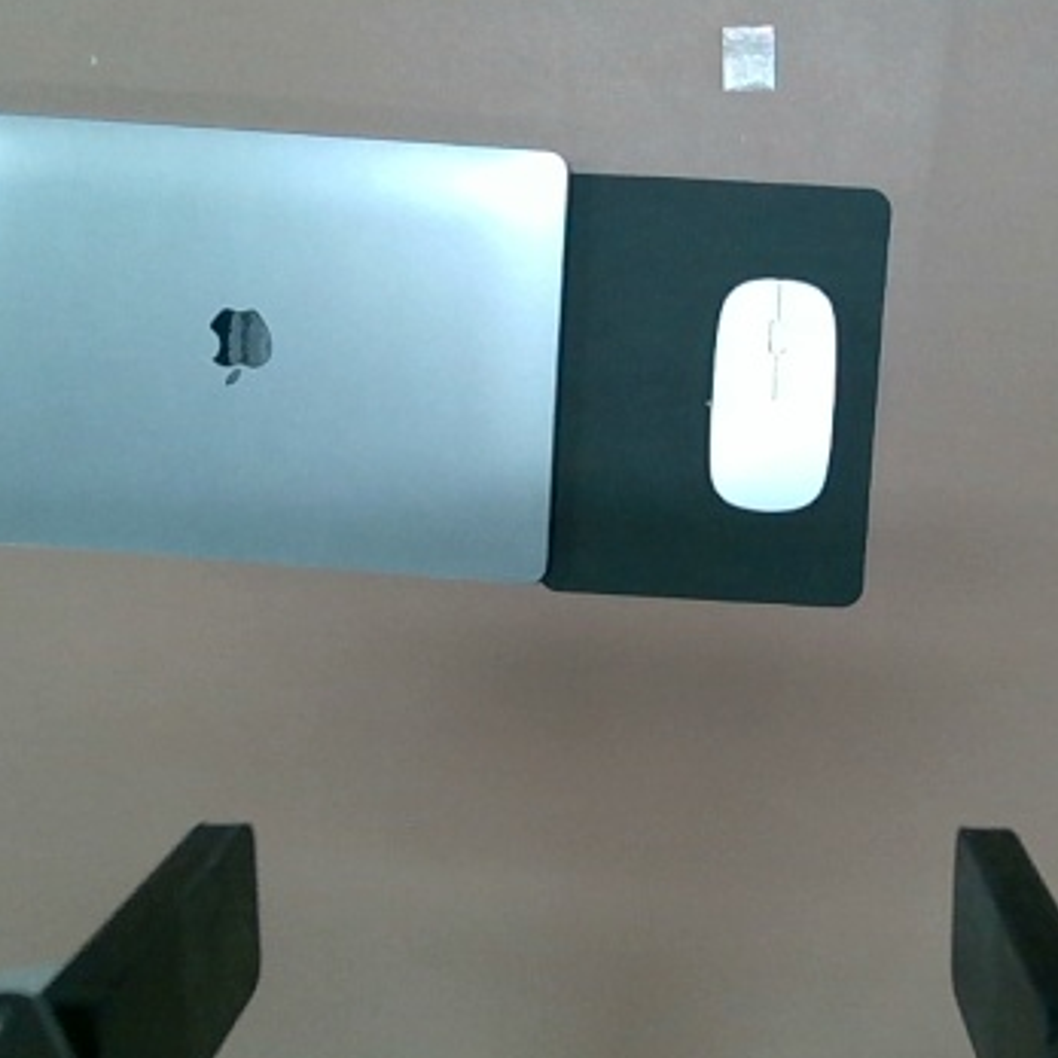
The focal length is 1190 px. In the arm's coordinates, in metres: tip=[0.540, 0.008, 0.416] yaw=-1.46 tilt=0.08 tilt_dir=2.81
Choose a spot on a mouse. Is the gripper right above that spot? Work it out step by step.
Mouse: at (772, 410)
Where the gripper would land: (692, 398)
Gap right in the picture ≈ 0.040 m
Gap up in the picture ≈ -0.006 m
Picture right, in the arm's axes = (cos(yaw), sin(yaw)) = (cos(-1.46), sin(-1.46)) = (0.111, -0.994)
Picture up, in the arm's axes = (-sin(yaw), cos(yaw)) = (0.994, 0.111)
Move = gap right × picture right + gap up × picture up = 0.040 × (0.111, -0.994) + (-0.006) × (0.994, 0.111) = (-0.002, -0.040) m
Goal = tip + move = (0.540, 0.008) + (-0.002, -0.040) = (0.538, -0.032) m
Distance to move = √((-0.002)² + (-0.040)²) = 0.040 m
Lined up (within 0.02 m)? 0.040 ≥ 0.02, so no
